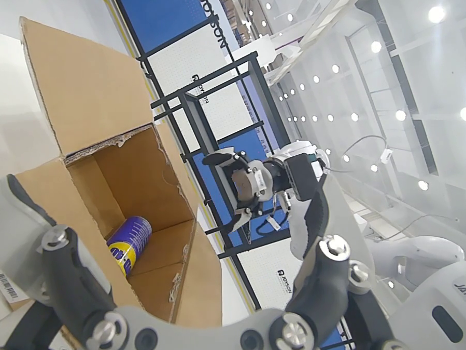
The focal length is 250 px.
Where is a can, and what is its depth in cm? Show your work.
Location: (129, 243)
Endpoints: (114, 233), (142, 252)
Size in pixels = √((142 − 114)² + (252 − 233)²) = 34 px
Real size ≈ 6.3 cm
Distance = focal length × real size ÷ size in pixels = 250 × 6.3 ÷ 34 = 46.3 cm
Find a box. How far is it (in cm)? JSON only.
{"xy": [90, 94], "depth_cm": 27.2}
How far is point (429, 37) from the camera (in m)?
3.511
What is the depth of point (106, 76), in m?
0.314
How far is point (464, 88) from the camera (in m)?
3.377
